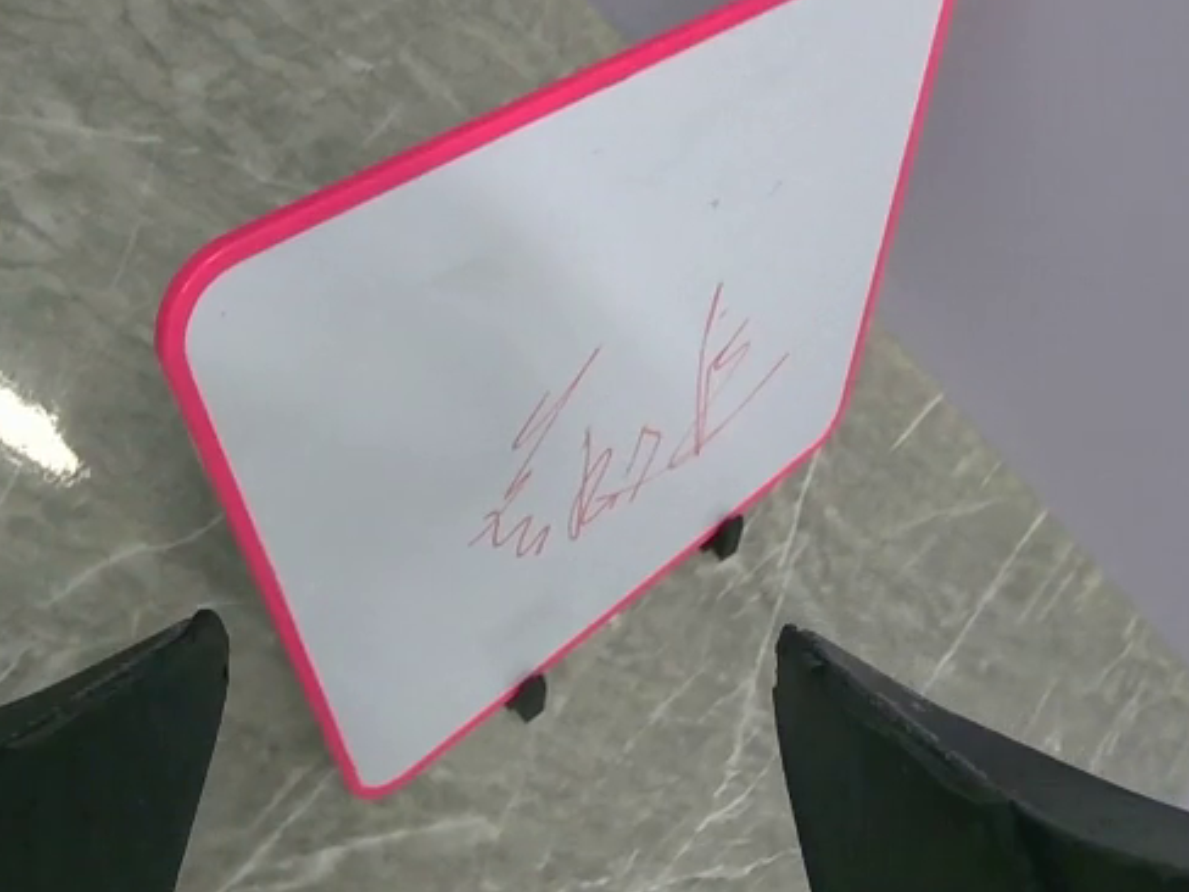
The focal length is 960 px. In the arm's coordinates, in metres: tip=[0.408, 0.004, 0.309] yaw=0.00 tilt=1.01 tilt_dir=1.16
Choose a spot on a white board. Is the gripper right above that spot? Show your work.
White board: pixel (486, 378)
Spot straight below the gripper: (149, 574)
Error right in the image ≈ 0.078 m
Error up in the image ≈ 0.069 m
Image right, in the arm's axes = (cos(yaw), sin(yaw)) = (cos(0.00), sin(0.00)) = (1.000, 0.000)
Image up, in the arm's axes = (-sin(yaw), cos(yaw)) = (0.000, 1.000)
Move = error right · image right + error up · image up = 0.078 · (1.000, 0.000) + 0.069 · (0.000, 1.000) = (0.078, 0.069) m
New position = tip + move = (0.408, 0.004) + (0.078, 0.069) = (0.486, 0.073) m
Distance to move = √(0.078² + 0.069²) = 0.104 m
Lined up (within 0.02 m)? 0.104 ≥ 0.02, so no
